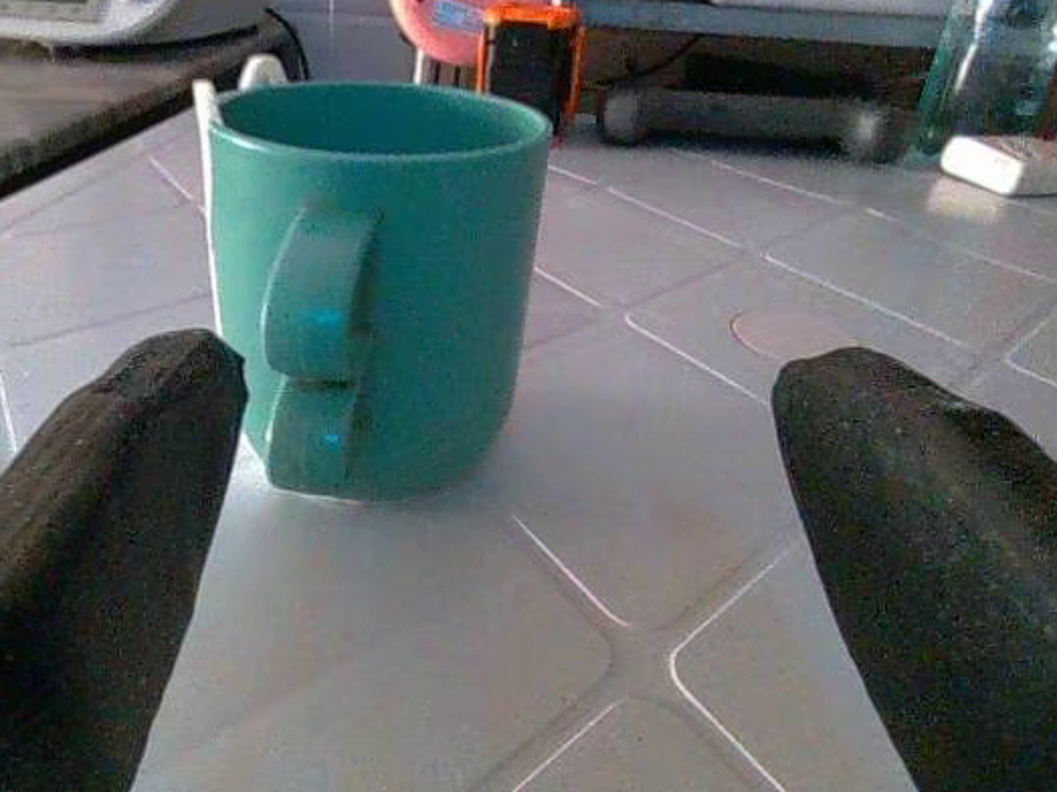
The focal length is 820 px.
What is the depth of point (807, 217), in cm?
43.5
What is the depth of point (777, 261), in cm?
37.5
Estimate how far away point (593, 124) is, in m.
0.60
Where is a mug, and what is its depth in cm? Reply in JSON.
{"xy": [376, 279], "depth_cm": 16.6}
